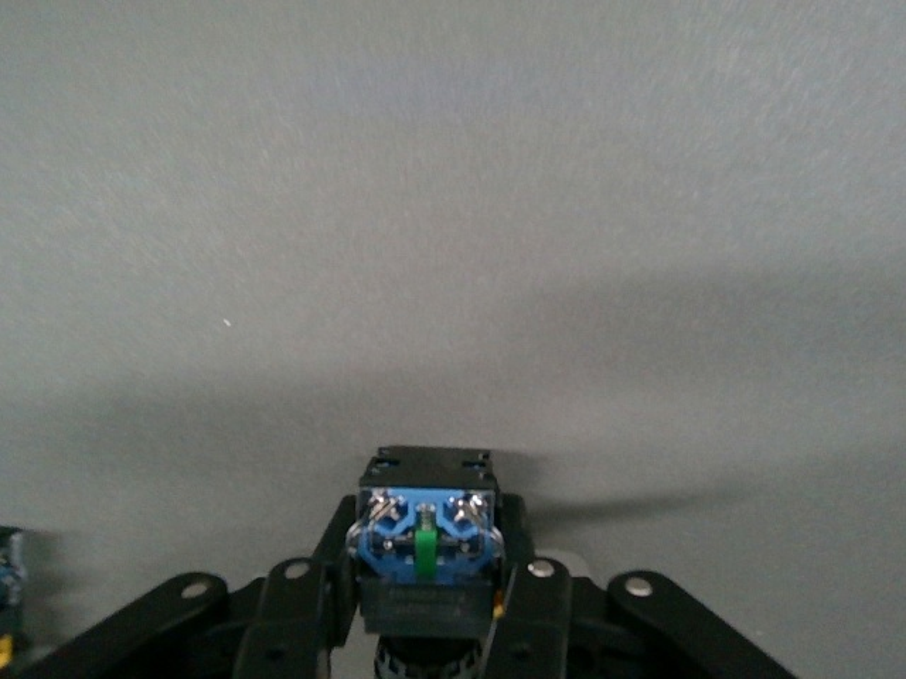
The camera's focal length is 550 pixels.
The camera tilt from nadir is 10 degrees.
